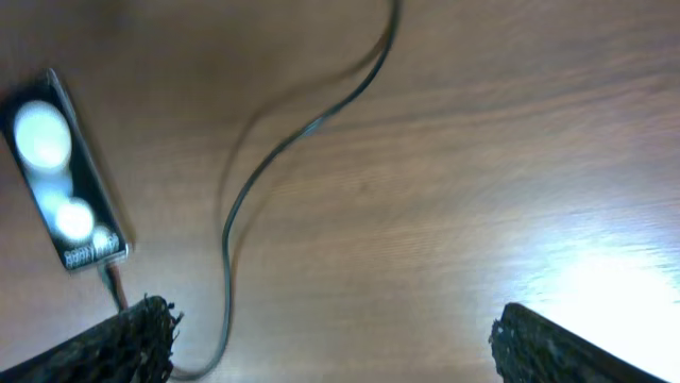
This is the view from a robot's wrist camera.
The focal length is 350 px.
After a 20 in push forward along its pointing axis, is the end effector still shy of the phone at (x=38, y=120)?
No.
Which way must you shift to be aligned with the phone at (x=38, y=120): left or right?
Left.
